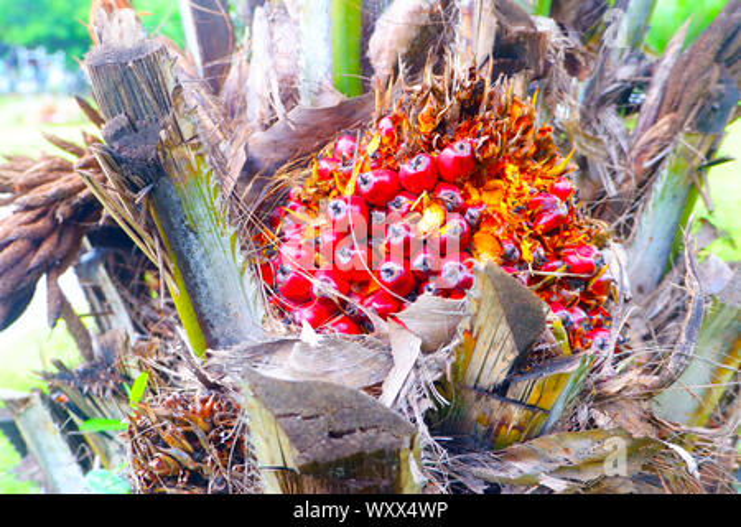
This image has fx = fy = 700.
Query: What's the range from the camera to the palm fruit bunch at pixel (x=438, y=216) in cm? Reply in plain English.
Result: Along the camera's viewing axis, the palm fruit bunch at pixel (x=438, y=216) is 54.5 centimeters out.
Query: Work out how far point (x=252, y=381) is from the camera's viewpoint. (in cm) Reply in plain English.
Result: The camera's distance to point (x=252, y=381) comes out to 41.2 centimeters.
Query: Range to the red palm fruit at pixel (x=315, y=312) in cm? Reply in plain English.
Result: The range from the camera to the red palm fruit at pixel (x=315, y=312) is 56.7 centimeters.
Query: What's the camera depth reading for point (x=412, y=139) in cm? Reply in plain English.
Result: Along the camera's viewing axis, point (x=412, y=139) is 55.6 centimeters out.
Query: Between point (x=315, y=305) and point (x=129, y=69), which is nearer the lens? Reply in plain English.
Result: Of point (x=129, y=69) and point (x=315, y=305), the shallower in depth is point (x=129, y=69).
Query: Quick check: how far is the red palm fruit at pixel (x=315, y=312) from the palm fruit bunch at pixel (x=438, y=216) in cm? Reply in plain English.
Result: The red palm fruit at pixel (x=315, y=312) and the palm fruit bunch at pixel (x=438, y=216) are 12.6 centimeters apart.
